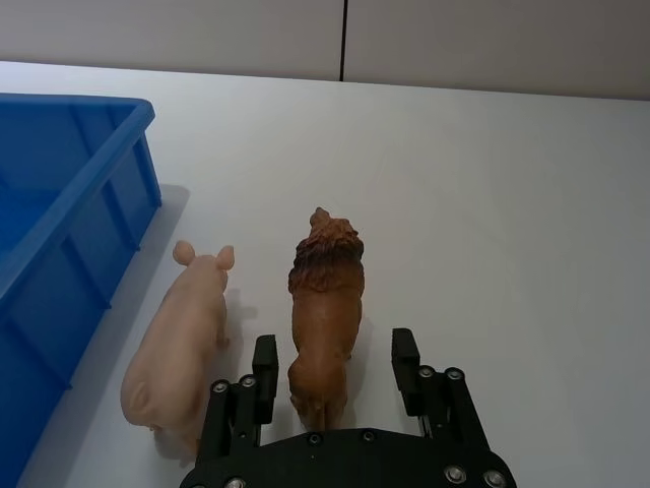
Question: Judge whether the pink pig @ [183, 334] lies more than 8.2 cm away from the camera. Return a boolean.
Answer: true

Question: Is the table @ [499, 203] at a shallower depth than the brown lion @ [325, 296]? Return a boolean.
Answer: false

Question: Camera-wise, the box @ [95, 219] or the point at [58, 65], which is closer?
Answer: box @ [95, 219]

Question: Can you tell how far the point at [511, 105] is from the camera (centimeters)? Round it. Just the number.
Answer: 44

